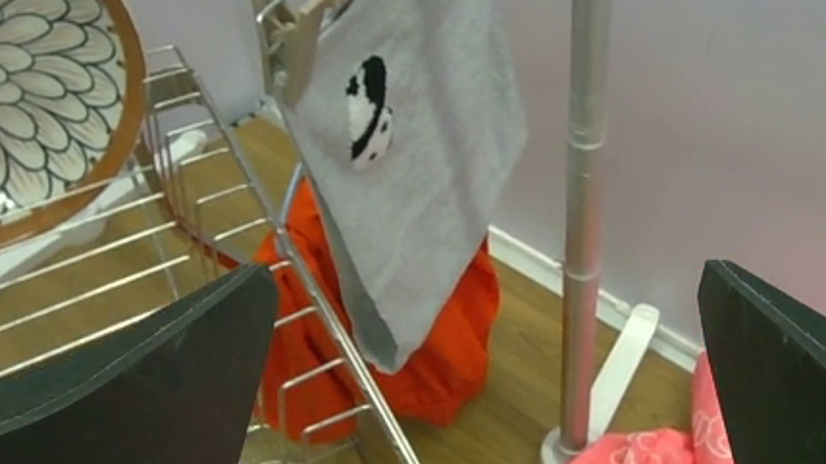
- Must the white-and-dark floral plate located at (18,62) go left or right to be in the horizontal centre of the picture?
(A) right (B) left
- A
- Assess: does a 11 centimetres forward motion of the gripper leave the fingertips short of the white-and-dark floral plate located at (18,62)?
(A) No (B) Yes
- B
